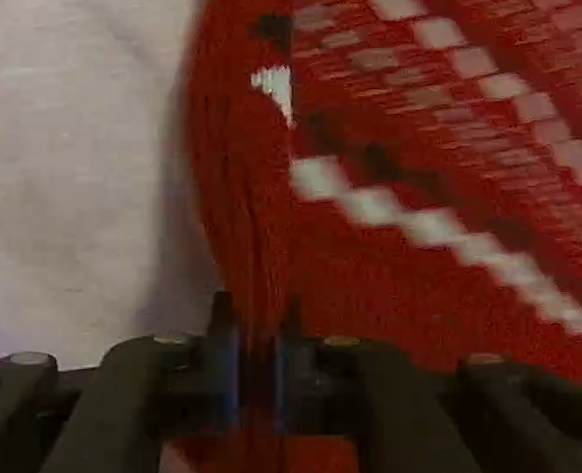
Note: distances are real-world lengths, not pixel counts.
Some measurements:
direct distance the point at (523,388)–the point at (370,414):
24 millimeters
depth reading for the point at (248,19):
197 millimeters
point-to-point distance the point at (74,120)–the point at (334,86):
100 millimeters
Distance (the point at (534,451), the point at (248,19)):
161 millimeters
